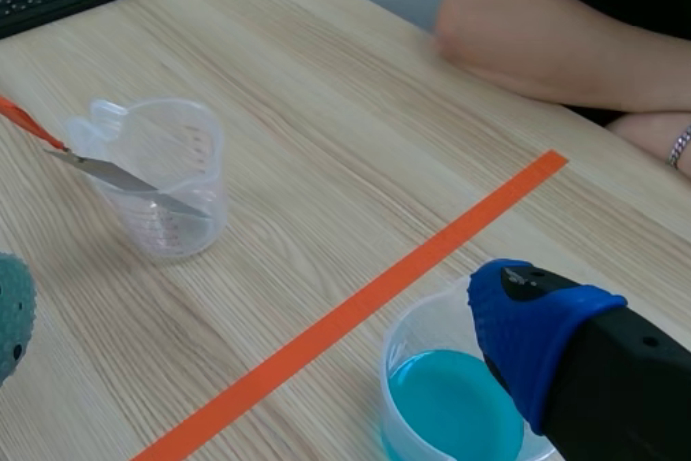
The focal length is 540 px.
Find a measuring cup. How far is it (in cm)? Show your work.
Location: (166, 140)
Edge pixels: (145, 100), (148, 252)
Span in pixels = sqrt((148 - 145)^2 + (252 - 100)^2) = 152 px
Real span: about 10.8 cm
Distance = focal length * real span / span in pixels = 540 * 10.8 / 152 = 38.4 cm
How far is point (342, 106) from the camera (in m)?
0.51
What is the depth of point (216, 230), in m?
0.40
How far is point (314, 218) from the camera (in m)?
0.43
